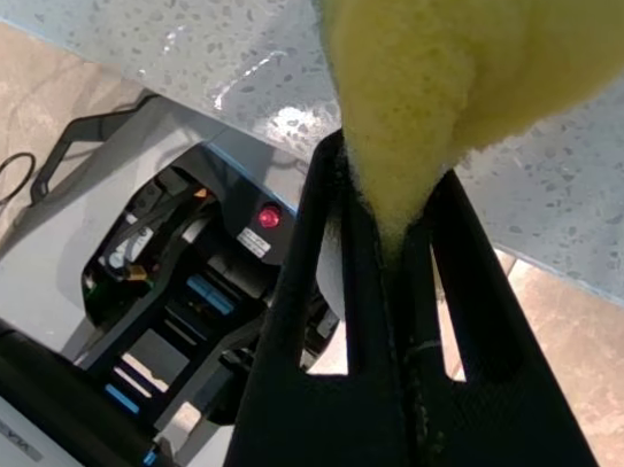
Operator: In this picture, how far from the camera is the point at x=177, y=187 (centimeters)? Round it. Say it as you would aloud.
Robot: One hundred one centimetres
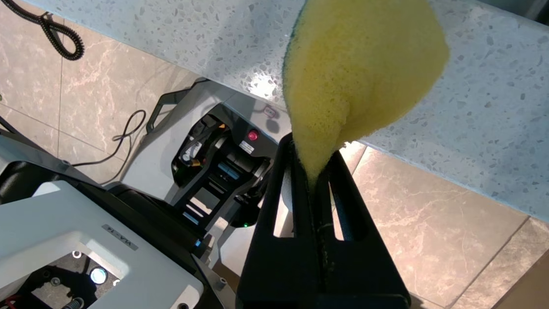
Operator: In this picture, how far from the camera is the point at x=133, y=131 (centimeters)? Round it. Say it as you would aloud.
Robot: One hundred thirty centimetres
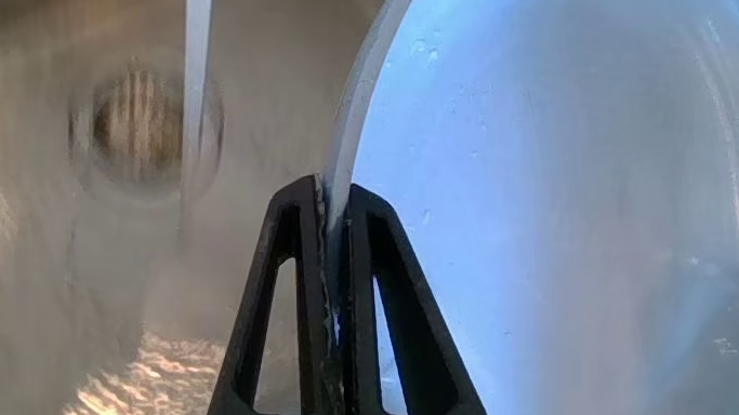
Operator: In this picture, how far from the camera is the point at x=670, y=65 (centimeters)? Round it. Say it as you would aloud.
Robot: Twenty centimetres
